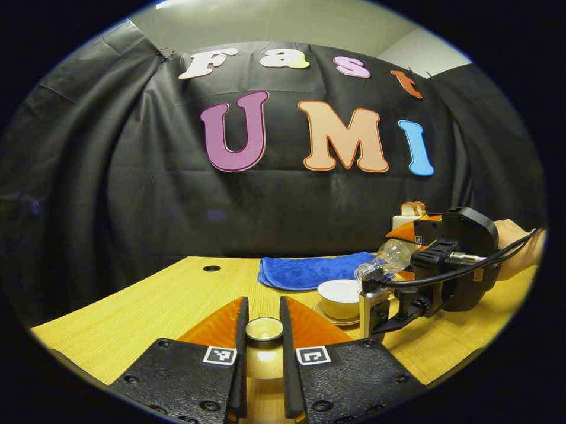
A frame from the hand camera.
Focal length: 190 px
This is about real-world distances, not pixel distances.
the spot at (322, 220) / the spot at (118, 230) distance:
733 millimeters.
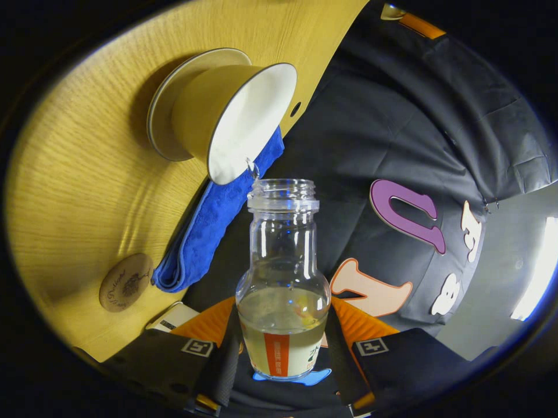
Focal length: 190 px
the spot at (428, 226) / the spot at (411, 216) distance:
95 millimeters.
